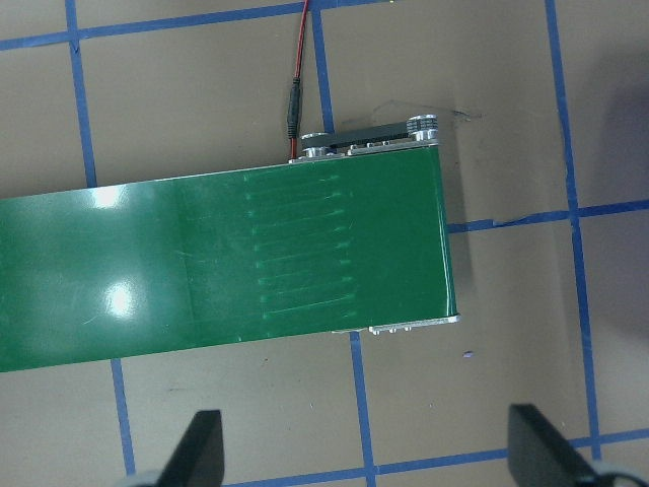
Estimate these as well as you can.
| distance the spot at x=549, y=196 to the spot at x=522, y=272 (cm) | 8.2 |
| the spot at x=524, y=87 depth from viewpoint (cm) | 47.3 |
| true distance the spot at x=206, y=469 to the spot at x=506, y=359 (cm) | 42.2 |
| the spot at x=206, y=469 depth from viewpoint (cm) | 12.5 |
